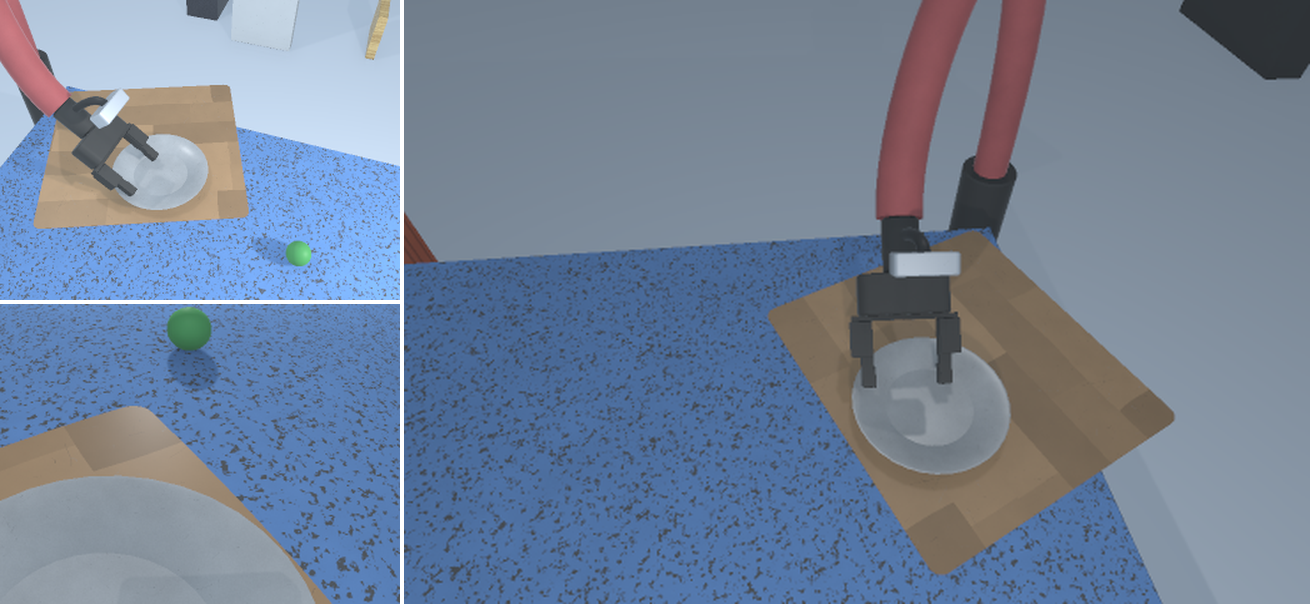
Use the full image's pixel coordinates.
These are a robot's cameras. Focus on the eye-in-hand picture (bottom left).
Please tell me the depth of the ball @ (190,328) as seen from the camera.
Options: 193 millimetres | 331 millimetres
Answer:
331 millimetres
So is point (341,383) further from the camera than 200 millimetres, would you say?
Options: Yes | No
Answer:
Yes
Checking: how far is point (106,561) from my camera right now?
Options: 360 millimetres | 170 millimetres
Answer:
170 millimetres
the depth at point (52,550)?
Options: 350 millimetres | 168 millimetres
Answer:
168 millimetres
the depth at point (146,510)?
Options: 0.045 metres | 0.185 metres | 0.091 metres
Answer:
0.185 metres
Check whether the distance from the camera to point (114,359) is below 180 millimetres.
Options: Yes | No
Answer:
No
